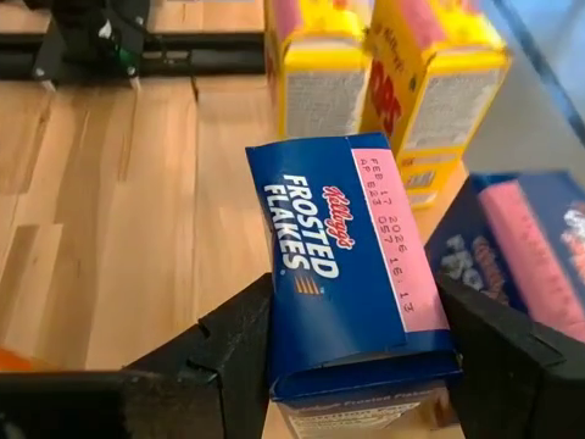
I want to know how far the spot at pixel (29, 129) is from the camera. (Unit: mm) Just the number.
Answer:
489
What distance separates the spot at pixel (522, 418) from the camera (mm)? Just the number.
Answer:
60
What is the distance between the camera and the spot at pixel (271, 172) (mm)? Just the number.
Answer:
105
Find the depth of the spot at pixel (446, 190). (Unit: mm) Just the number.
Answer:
271
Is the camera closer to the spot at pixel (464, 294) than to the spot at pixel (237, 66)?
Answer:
Yes
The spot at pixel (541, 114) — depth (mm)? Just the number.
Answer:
1745
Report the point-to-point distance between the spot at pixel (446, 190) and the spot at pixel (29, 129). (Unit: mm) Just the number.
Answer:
480
